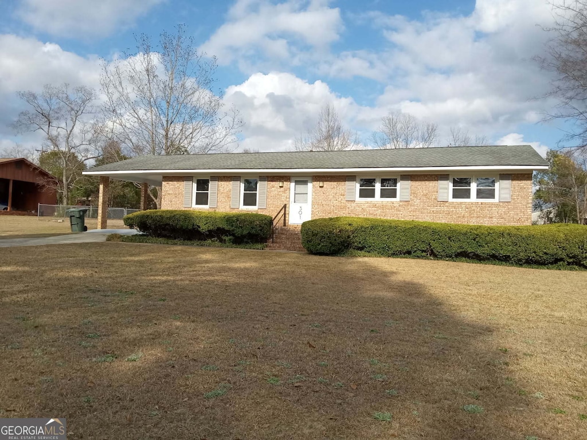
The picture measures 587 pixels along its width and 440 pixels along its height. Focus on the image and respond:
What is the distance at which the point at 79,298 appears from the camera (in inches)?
225

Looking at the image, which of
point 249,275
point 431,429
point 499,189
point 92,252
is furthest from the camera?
point 499,189

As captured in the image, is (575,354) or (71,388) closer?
(71,388)

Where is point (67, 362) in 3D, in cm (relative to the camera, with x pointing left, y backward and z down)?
(186, -339, 117)

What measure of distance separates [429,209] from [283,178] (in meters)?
5.76

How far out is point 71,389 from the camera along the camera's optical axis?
2906 millimetres

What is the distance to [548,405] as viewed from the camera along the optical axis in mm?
2955

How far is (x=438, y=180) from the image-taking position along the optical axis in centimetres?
1484

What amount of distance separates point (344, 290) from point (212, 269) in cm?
326

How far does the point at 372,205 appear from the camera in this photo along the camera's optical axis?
51.1 feet

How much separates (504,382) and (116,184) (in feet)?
135

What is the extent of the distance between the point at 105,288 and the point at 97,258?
13.6ft

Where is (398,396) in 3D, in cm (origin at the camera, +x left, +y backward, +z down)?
(-77, -302, 130)

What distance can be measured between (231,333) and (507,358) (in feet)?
9.06

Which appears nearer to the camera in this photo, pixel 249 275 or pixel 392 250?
pixel 249 275

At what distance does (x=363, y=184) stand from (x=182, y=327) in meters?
12.2

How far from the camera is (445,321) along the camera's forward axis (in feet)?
17.7

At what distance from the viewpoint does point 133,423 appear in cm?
252

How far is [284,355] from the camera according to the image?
3.80 meters

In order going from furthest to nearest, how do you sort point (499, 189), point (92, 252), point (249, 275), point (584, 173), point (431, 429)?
1. point (584, 173)
2. point (499, 189)
3. point (92, 252)
4. point (249, 275)
5. point (431, 429)

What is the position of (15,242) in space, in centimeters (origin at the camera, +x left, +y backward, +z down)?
(902, -1334, 73)

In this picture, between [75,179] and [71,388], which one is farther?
[75,179]

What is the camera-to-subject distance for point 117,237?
1559cm
